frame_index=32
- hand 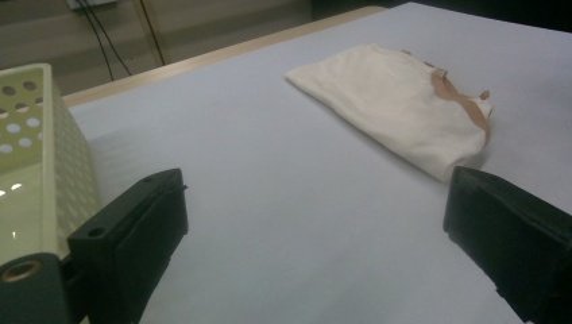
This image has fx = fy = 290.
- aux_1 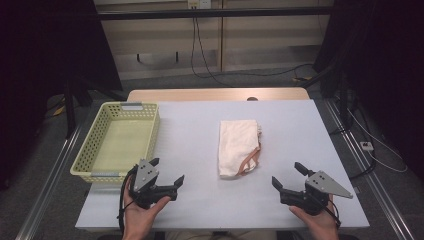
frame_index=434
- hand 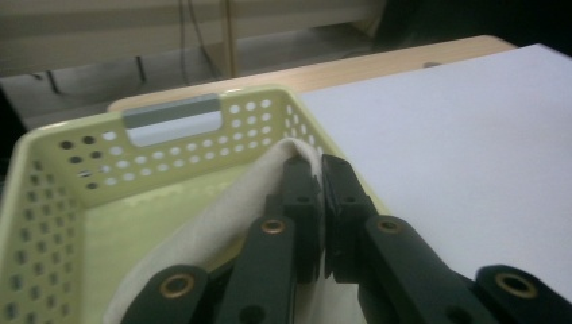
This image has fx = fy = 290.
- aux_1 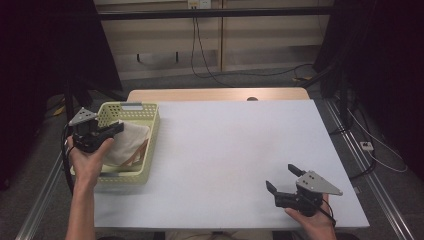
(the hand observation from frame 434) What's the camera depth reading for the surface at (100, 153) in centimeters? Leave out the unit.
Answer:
24.1
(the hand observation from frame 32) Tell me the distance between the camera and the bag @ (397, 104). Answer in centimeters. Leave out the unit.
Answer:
30.5
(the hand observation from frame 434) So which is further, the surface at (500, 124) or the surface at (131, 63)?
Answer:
surface at (131, 63)
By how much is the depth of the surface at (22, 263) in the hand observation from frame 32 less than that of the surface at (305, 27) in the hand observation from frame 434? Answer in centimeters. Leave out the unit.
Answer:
152.7
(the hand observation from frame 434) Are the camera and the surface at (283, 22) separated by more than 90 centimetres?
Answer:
Yes
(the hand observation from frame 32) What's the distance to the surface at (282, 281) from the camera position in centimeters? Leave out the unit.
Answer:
18.0
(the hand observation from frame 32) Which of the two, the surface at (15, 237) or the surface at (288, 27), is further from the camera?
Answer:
surface at (288, 27)
